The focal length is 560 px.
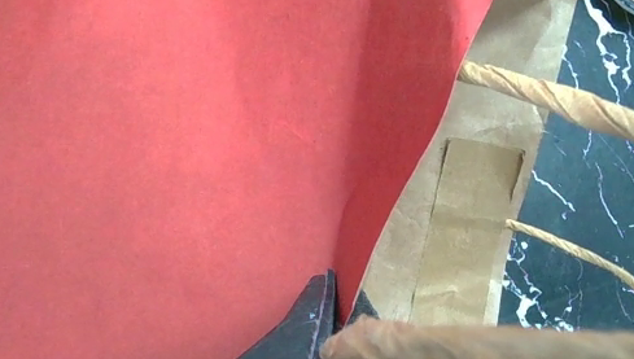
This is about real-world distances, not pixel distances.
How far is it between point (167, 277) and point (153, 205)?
23mm

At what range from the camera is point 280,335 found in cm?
10.1

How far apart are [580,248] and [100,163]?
304 millimetres

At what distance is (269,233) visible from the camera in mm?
164

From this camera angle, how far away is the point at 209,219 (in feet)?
0.557

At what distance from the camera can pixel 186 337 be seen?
166 millimetres

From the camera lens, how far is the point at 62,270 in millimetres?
178

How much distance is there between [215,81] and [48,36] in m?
0.059

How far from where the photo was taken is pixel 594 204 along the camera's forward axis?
36.8 centimetres

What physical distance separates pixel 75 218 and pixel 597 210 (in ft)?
1.065

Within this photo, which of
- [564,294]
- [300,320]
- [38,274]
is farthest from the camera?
[564,294]

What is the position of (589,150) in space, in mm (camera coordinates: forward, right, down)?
(374, 186, -19)

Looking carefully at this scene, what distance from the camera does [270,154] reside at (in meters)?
0.169

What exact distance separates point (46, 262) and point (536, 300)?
11.48 inches

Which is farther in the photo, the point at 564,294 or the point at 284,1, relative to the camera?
the point at 564,294

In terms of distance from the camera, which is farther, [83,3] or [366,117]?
[83,3]

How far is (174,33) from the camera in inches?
7.14

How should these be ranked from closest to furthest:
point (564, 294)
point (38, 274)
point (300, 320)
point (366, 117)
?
point (300, 320), point (366, 117), point (38, 274), point (564, 294)

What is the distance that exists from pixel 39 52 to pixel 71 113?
0.078 ft

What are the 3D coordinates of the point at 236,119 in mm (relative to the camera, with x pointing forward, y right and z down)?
(173, -24, -18)

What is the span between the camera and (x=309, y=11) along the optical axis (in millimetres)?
172

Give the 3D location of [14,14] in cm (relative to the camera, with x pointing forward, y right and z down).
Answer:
(19.1, -9.8, -5.3)
